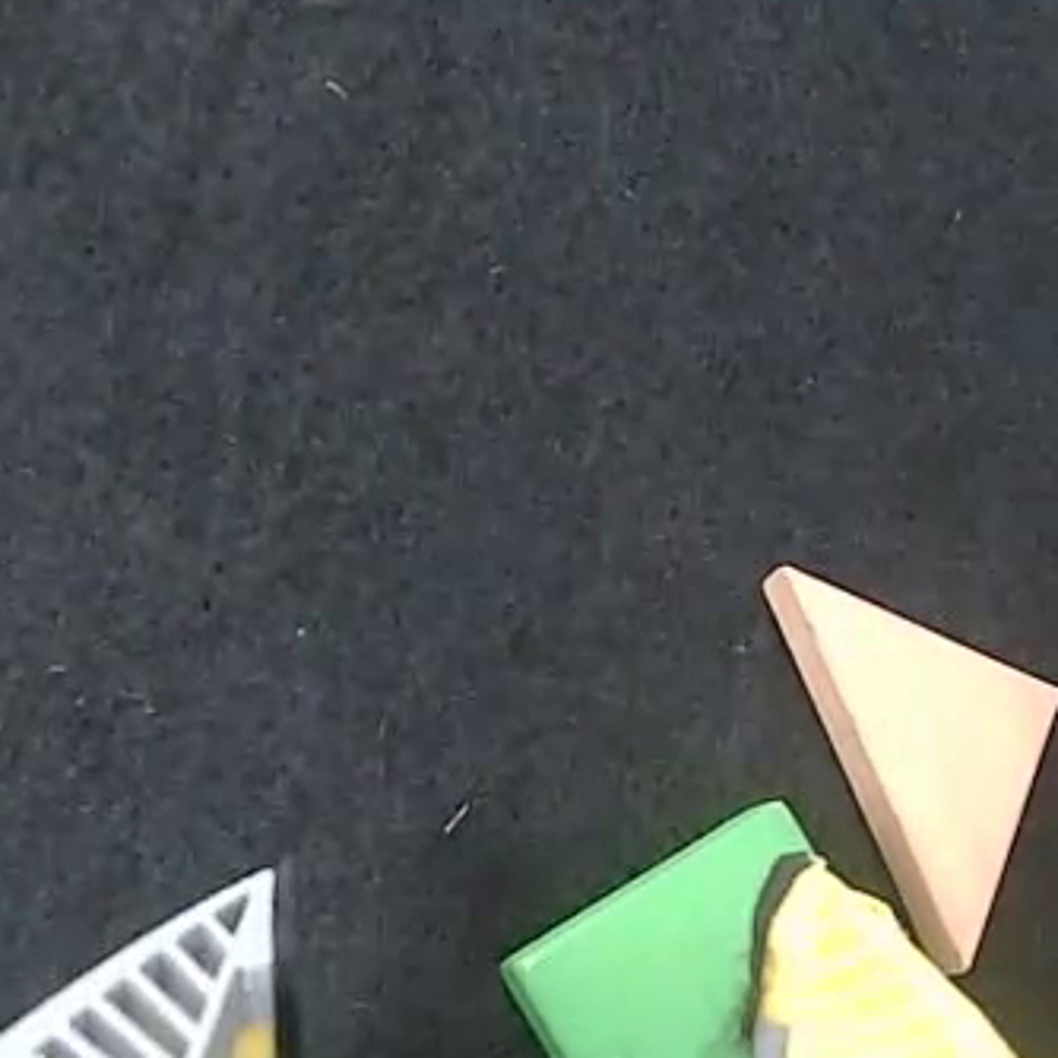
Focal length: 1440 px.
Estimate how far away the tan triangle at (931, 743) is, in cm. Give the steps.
Physical size ≈ 2.7 cm
Opposite edges: (850, 781), (1055, 687)
Size in pixels = √((1055 - 850)² + (781 - 687)²) = 226 px
Depth = focal length · physical size / size in pixels = 1440 · 2.7 / 226 = 17.2 cm
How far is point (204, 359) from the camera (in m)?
0.169
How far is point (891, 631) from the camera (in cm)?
16.7
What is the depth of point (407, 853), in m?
0.159
